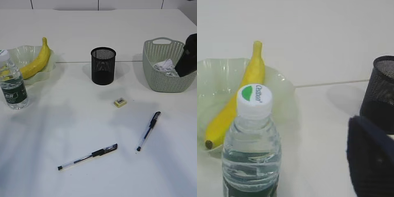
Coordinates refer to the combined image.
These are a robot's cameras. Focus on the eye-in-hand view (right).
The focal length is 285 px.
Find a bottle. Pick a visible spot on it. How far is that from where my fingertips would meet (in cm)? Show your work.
Where the fingertips would meet: at (270, 136), depth ≈ 12.0 cm
Bottle: at (251, 163), depth ≈ 26.6 cm
Ahead = object depth - fingertip depth = 26.6 - 12.0 = 14.6 cm
Right of the fingertips ≈ -1.5 cm
Down from the fingertips ≈ 6.3 cm
Distance = sqrt(ahead^2 + right^2 + down^2) = sqrt(14.6^2 + (-1.5)^2 + 6.3^2) = 16.0 cm
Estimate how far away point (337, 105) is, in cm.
52.9
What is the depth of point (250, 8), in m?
0.91
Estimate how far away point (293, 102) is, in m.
0.52
